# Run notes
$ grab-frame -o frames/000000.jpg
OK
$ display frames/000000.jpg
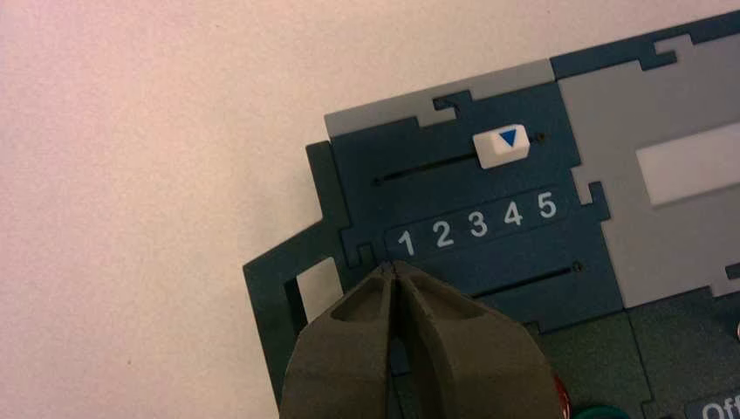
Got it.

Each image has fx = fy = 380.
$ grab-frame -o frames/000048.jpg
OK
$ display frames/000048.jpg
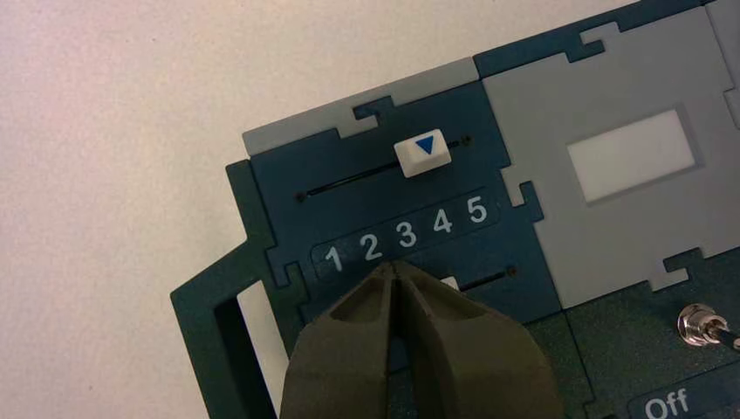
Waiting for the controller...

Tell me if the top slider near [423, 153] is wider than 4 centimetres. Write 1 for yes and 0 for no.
0
